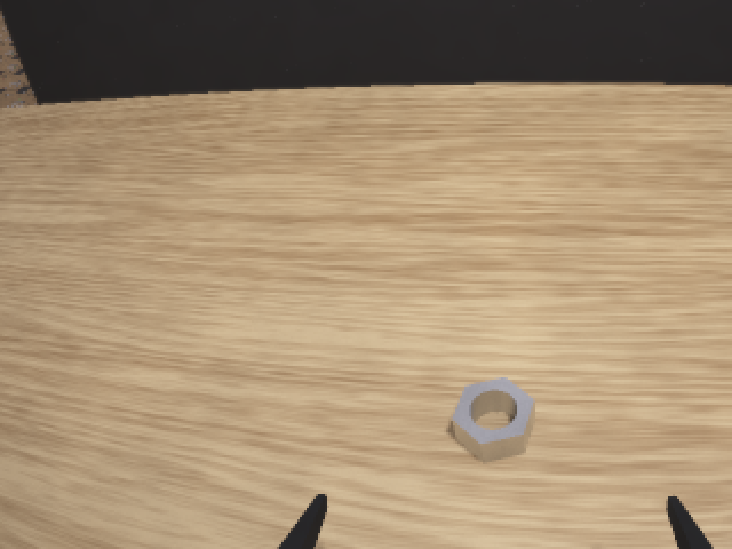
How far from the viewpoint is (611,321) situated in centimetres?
26.9

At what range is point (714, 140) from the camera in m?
0.338

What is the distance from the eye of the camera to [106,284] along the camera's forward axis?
13.71 inches

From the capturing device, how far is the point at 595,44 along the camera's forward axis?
641 millimetres

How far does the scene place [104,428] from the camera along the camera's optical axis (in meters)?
0.280

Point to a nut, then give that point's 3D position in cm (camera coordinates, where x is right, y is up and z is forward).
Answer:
(486,403), at (4.3, -4.8, 24.8)

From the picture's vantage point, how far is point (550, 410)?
0.808ft

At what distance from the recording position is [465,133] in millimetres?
385

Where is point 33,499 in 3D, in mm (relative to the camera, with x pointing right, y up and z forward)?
(-141, -95, 259)

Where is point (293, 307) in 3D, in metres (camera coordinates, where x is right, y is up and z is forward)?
(-0.032, -0.015, 0.311)

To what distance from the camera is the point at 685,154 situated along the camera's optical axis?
0.335 m
